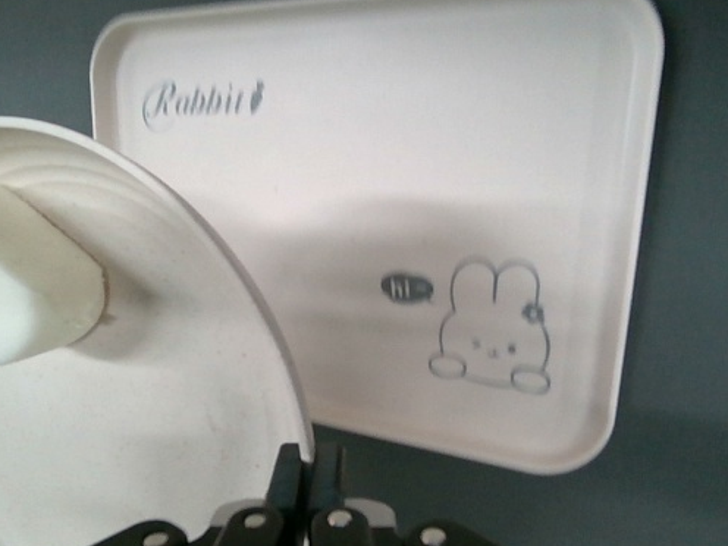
Q1. what depth is the point at (598, 44) at
I need it in metres. Reply in plain English.
A1. 0.24 meters, roughly.

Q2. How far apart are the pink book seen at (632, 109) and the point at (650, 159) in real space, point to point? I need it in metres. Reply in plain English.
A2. I don't see a pink book.

Q3. For my depth test, please say which of the point at (207, 485) and the tray seen at (449, 151) is the farther object. Reply in plain English.
A3. I'd go with the tray seen at (449, 151).

Q4. Distance between the point at (306, 78) and the point at (421, 148) please
I need it in metres. Reply in plain English.
A4. That's roughly 0.07 meters.

